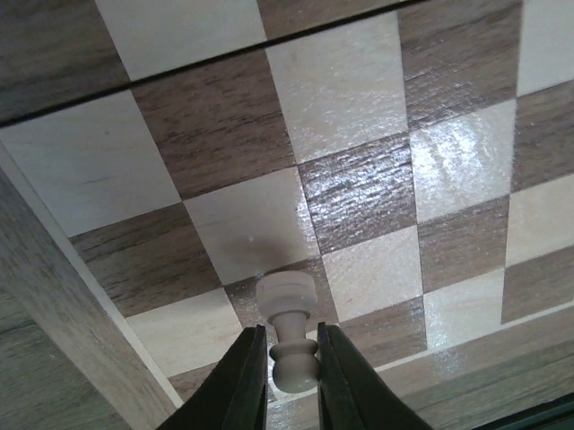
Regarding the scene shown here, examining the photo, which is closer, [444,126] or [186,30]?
[186,30]

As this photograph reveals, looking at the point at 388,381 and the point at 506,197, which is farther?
the point at 388,381

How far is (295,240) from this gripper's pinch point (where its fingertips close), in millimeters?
29

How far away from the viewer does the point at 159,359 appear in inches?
4.48

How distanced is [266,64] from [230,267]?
5.5cm

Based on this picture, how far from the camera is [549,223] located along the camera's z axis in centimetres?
11.6

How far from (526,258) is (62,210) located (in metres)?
0.14

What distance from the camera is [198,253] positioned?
0.10 metres

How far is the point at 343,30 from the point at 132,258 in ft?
0.26

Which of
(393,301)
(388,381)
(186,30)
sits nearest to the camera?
(186,30)

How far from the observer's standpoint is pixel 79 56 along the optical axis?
7.2 centimetres

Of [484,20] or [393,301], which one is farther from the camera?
[393,301]

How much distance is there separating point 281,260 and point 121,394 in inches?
2.93

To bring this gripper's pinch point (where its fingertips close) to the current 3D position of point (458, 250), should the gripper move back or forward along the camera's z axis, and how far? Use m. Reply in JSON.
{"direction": "forward", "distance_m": 0.019}

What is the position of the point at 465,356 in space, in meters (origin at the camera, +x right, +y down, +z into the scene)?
(0.071, 0.057, 0.142)

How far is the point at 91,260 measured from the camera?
9.3 centimetres

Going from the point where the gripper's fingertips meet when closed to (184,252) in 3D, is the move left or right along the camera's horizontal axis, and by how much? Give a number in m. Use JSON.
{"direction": "left", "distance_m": 0.030}

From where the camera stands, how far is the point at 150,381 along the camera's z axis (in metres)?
0.12

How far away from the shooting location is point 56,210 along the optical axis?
0.09m

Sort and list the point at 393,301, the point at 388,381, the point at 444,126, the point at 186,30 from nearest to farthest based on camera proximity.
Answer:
the point at 186,30, the point at 444,126, the point at 393,301, the point at 388,381

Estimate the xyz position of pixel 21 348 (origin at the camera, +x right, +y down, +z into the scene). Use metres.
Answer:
(-0.102, 0.050, 0.133)

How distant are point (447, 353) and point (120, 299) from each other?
0.12m

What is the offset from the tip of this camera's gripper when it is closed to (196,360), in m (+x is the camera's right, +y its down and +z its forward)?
(-0.032, 0.013, 0.022)

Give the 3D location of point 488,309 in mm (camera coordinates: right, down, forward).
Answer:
(75, 35, 131)

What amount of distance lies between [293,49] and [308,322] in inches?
3.27

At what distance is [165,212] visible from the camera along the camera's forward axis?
0.09 metres

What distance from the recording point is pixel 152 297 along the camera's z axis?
102mm
